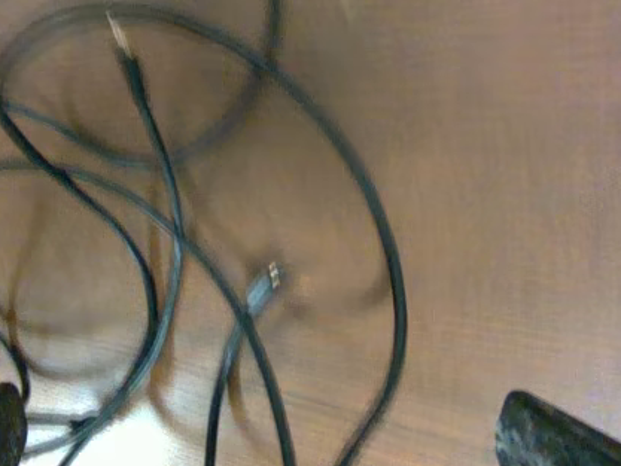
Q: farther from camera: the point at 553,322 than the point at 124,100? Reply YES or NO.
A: NO
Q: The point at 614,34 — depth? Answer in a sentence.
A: The photo places the point at 614,34 at a depth of 213 millimetres.
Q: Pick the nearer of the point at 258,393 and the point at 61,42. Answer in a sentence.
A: Between the point at 61,42 and the point at 258,393, the nearer to the camera turns out to be the point at 258,393.
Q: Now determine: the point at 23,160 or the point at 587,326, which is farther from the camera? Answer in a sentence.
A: Of the point at 23,160 and the point at 587,326, the one sitting further away is the point at 23,160.
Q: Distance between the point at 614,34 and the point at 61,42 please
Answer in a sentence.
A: Going straight from the point at 614,34 to the point at 61,42 covers 321 millimetres.
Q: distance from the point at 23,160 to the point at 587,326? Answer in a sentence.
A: distance from the point at 23,160 to the point at 587,326 is roughly 352 millimetres
